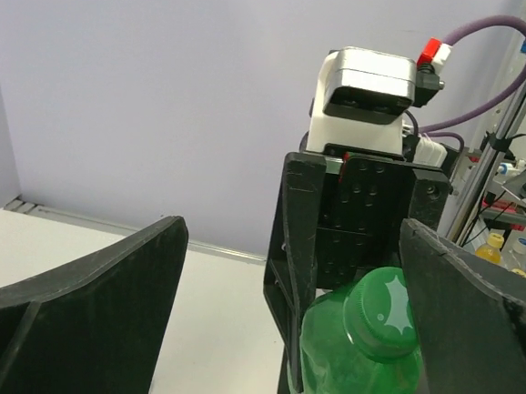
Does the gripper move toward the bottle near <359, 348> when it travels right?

yes

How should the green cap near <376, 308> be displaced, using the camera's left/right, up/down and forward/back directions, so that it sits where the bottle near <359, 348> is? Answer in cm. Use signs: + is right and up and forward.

[-0.5, -1.7, 0.6]

